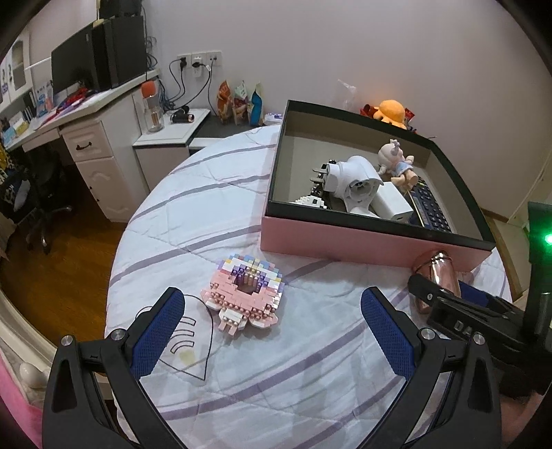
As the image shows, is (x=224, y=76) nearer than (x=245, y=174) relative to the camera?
No

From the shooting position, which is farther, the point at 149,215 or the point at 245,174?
the point at 245,174

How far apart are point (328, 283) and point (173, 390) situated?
15.2 centimetres

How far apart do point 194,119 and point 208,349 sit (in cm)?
109.0

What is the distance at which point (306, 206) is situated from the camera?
0.146 metres

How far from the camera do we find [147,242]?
18.1 centimetres

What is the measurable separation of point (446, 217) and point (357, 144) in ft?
0.623

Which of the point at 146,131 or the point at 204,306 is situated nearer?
the point at 204,306

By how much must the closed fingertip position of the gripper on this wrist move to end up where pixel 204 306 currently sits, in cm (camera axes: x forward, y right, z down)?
(2.0, -5.1, 2.6)

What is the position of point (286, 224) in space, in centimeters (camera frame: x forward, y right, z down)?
(16.0, 1.2, -0.2)

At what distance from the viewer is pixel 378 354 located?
0.134m

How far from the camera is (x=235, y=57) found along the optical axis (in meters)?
0.811

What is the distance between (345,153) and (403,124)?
0.894m

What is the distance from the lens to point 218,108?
3.147 ft

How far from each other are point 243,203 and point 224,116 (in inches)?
37.90

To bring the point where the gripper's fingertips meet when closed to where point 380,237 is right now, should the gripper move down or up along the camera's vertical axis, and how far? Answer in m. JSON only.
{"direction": "up", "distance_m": 0.027}

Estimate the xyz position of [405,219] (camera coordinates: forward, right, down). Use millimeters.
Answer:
(215, 159, -10)

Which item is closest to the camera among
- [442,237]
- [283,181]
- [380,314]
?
[380,314]

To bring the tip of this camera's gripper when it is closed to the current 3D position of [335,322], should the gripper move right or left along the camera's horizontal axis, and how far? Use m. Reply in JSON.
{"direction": "right", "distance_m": 0.052}

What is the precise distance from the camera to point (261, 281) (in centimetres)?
15.3

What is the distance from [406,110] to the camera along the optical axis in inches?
35.64

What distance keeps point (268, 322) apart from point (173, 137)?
0.955 metres

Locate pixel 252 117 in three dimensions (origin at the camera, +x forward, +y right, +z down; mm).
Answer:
(954, -92, -544)

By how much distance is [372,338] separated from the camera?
0.143 metres

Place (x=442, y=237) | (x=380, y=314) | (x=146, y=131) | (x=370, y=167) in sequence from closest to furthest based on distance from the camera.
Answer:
(x=380, y=314) → (x=442, y=237) → (x=370, y=167) → (x=146, y=131)

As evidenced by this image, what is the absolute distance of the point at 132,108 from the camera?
2.396 ft

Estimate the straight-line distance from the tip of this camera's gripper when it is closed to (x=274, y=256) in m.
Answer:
0.057
